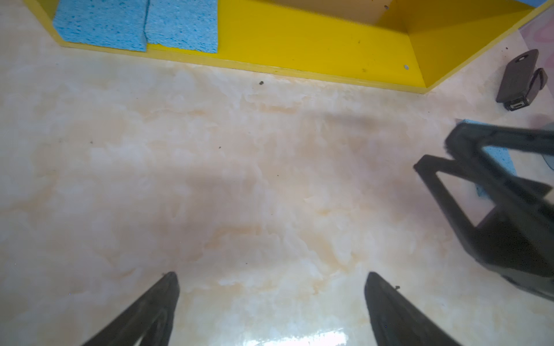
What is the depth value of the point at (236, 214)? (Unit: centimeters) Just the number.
20.2
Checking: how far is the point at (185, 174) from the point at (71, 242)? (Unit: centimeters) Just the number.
10.4
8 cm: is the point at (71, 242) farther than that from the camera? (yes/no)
Yes.
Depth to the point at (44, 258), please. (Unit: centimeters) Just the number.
15.6
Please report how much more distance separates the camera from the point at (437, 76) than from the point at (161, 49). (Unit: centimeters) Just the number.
8.2
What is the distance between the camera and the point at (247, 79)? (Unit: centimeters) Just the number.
25.3
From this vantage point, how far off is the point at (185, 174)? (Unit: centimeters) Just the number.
20.1
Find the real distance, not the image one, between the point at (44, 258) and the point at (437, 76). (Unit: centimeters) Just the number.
51.5
